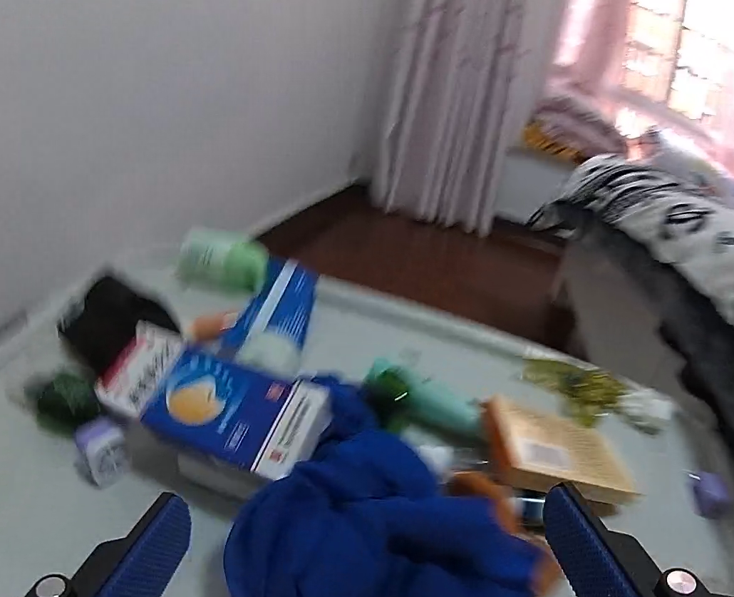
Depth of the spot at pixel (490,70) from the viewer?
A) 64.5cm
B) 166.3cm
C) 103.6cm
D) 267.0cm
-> B
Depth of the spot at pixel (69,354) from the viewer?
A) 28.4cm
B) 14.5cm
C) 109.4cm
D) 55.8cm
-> A
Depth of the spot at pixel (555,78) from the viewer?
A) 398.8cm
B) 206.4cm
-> B
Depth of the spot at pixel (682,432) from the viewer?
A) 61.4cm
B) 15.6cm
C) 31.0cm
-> C
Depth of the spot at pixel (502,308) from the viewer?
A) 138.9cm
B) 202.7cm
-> A
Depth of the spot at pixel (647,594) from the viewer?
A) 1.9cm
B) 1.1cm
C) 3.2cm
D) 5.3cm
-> D
